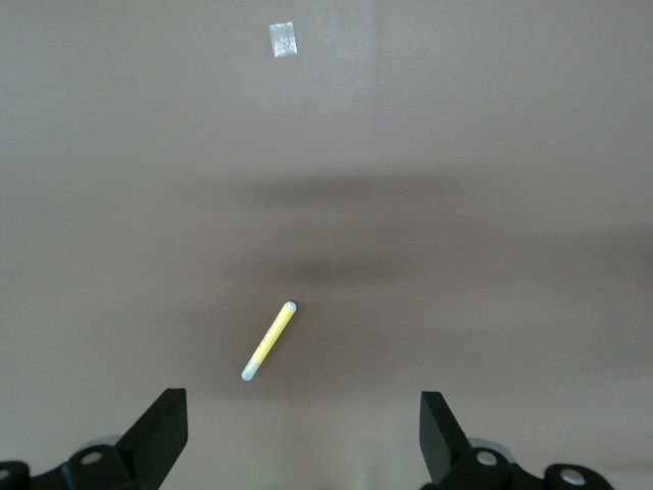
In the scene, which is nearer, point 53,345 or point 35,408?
point 53,345

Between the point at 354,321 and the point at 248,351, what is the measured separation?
149 millimetres

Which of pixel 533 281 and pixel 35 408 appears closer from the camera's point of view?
pixel 533 281

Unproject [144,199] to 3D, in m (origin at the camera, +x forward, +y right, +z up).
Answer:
(0.461, -0.217, 0.058)

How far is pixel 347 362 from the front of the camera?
0.53 m

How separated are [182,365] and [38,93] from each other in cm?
36.7

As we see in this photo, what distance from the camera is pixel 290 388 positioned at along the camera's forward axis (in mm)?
546

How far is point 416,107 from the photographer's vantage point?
41.2 centimetres

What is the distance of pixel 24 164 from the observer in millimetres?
453

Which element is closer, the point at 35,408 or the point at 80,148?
the point at 80,148

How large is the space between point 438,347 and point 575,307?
17.4 cm

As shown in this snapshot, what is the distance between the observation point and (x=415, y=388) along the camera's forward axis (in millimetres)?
535

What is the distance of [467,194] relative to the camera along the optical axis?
0.44m

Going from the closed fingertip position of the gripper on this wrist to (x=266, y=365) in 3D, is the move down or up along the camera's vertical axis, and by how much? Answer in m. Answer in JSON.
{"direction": "down", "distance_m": 0.095}

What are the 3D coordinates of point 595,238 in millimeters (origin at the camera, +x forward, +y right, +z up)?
(451, 306, 13)

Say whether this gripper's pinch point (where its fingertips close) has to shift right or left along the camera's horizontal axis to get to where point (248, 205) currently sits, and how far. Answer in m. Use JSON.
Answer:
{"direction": "left", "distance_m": 0.084}

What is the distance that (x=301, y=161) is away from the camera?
0.44m

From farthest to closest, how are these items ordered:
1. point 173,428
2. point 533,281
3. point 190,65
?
point 533,281
point 190,65
point 173,428

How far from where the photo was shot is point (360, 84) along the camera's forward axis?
407 millimetres

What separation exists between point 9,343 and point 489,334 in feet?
2.12

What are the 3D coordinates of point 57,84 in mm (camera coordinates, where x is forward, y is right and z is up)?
(421, -292, 177)

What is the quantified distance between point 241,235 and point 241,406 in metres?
0.26

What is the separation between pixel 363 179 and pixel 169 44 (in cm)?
24.4

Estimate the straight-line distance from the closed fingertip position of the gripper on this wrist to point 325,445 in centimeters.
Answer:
47.3

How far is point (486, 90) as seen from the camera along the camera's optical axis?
0.40 metres

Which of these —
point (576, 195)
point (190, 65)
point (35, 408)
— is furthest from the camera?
point (35, 408)

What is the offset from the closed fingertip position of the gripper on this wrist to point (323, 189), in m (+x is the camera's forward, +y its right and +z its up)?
(0.283, 0.004, 0.130)
